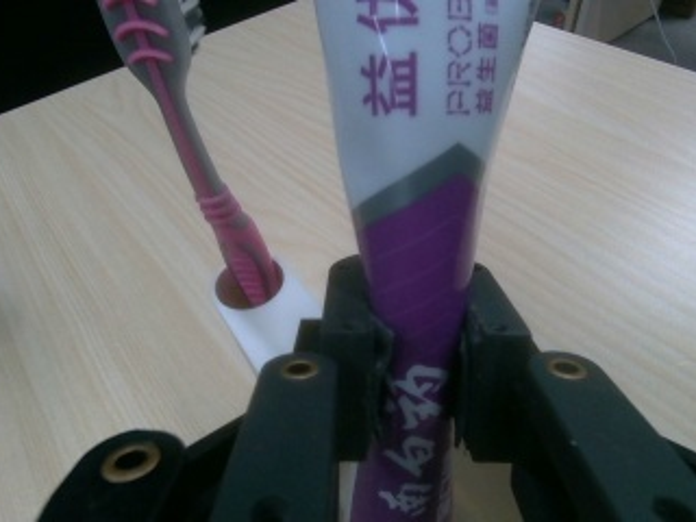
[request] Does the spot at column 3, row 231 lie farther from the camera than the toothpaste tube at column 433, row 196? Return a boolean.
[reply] True
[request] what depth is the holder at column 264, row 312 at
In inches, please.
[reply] 4.9 inches.
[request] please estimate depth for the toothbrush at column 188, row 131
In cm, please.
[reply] 9.3 centimetres.
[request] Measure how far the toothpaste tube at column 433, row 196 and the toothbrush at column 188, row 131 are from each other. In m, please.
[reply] 0.052 metres.
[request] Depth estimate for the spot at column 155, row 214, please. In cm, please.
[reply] 30.6 centimetres.
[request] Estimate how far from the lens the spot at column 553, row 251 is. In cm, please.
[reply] 25.7 centimetres.
